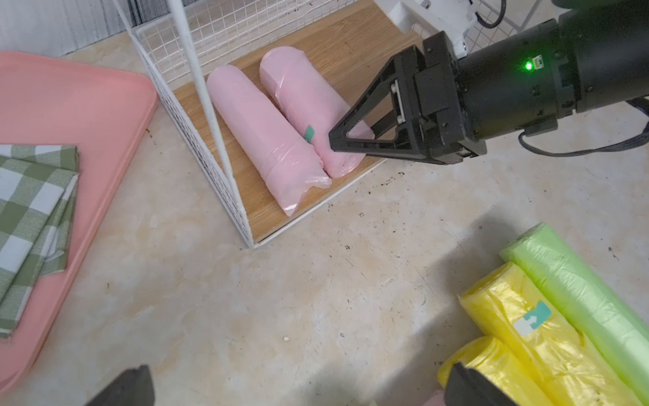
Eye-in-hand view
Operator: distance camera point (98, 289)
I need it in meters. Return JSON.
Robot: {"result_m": 0.255}
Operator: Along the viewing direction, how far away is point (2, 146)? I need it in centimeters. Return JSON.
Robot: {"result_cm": 27.8}
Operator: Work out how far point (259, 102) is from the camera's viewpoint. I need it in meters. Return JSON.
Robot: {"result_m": 0.279}
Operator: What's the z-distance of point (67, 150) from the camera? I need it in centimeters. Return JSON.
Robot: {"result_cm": 28.3}
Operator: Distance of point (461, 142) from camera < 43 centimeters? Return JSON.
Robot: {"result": true}
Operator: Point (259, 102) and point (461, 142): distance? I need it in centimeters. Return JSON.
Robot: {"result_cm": 16.3}
